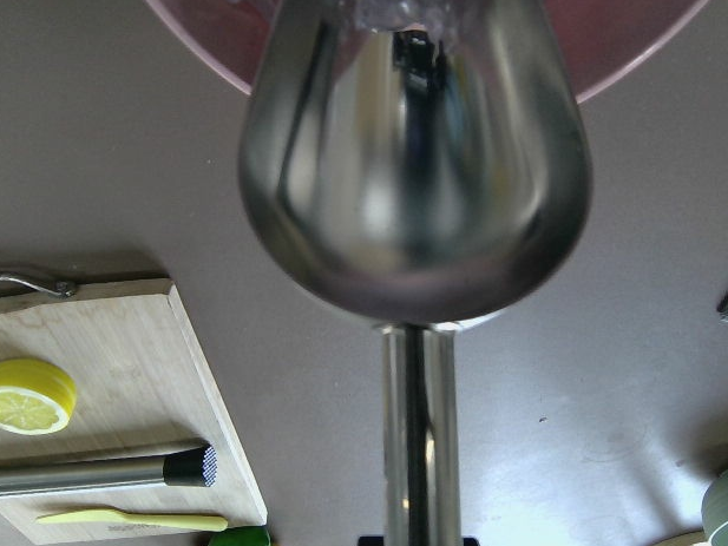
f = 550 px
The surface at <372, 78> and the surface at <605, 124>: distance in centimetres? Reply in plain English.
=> Around 24.1 centimetres.
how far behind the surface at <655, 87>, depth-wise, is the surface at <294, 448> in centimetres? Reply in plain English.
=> Estimated 21.1 centimetres.
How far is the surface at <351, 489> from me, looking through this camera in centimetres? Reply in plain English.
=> It's 55.1 centimetres away.
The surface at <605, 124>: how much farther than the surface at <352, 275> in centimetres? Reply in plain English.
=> I'd say 19.8 centimetres.
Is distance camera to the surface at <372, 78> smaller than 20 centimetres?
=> Yes
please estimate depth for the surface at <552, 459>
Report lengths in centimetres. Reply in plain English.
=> Around 53.6 centimetres.
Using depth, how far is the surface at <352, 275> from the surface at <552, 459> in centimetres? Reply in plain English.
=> Straight line: 50.9 centimetres.
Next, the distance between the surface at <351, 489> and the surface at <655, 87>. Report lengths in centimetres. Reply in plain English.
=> approx 44.6 centimetres
